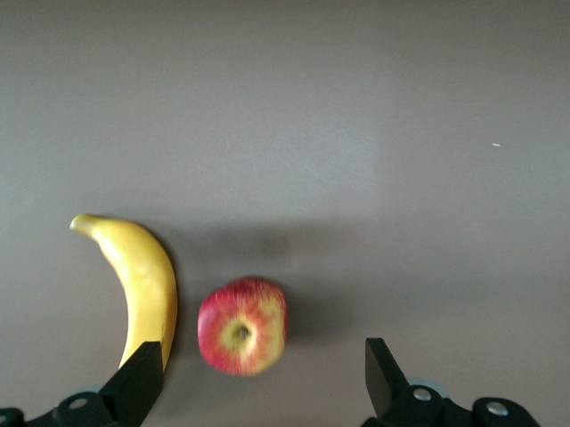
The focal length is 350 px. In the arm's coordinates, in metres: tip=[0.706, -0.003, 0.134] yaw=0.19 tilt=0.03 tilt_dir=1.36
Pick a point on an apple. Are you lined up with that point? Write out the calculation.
Apple: at (242, 318)
Going straight down, the gripper lands at: (274, 277)
Error right in the image ≈ -0.022 m
Error up in the image ≈ -0.018 m
Image right, in the arm's axes = (cos(yaw), sin(yaw)) = (cos(0.19), sin(0.19)) = (0.982, 0.189)
Image up, in the arm's axes = (-sin(yaw), cos(yaw)) = (-0.189, 0.982)
Move = error right × image right + error up × image up = -0.022 × (0.982, 0.189) + (-0.018) × (-0.189, 0.982) = (-0.018, -0.022) m
Target = tip + move = (0.706, -0.003) + (-0.018, -0.022) = (0.688, -0.025) m
Distance to move = √((-0.018)² + (-0.022)²) = 0.028 m
Lined up (within 0.02 m)? 0.028 ≥ 0.02, so no
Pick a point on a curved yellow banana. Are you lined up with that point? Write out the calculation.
Curved yellow banana: at (139, 260)
Going straight down, the gripper lands at: (274, 277)
Error right in the image ≈ -0.107 m
Error up in the image ≈ 0.022 m
Image right, in the arm's axes = (cos(yaw), sin(yaw)) = (cos(0.19), sin(0.19)) = (0.982, 0.189)
Image up, in the arm's axes = (-sin(yaw), cos(yaw)) = (-0.189, 0.982)
Move = error right × image right + error up × image up = -0.107 × (0.982, 0.189) + 0.022 × (-0.189, 0.982) = (-0.109, 0.001) m
Target = tip + move = (0.706, -0.003) + (-0.109, 0.001) = (0.597, -0.002) m
Distance to move = √((-0.109)² + 0.001²) = 0.109 m
Lined up (within 0.02 m)? 0.109 ≥ 0.02, so no
